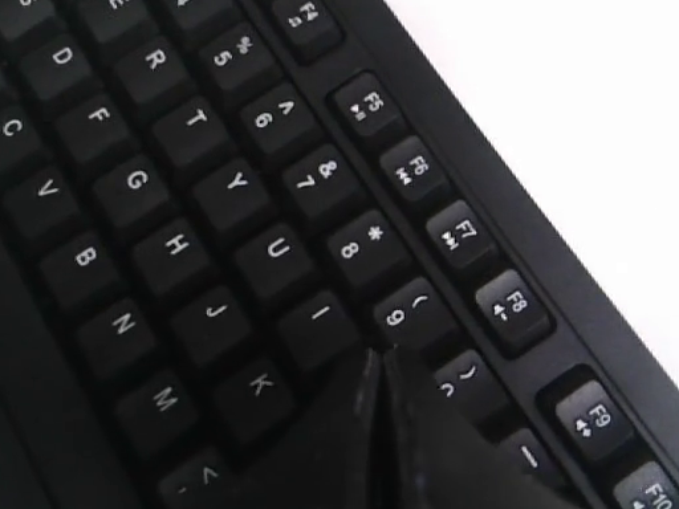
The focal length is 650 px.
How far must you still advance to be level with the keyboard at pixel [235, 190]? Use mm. 50 millimeters.
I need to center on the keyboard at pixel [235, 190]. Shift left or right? Left.
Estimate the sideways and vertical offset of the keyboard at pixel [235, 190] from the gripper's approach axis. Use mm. 33 millimeters left, 32 millimeters up.
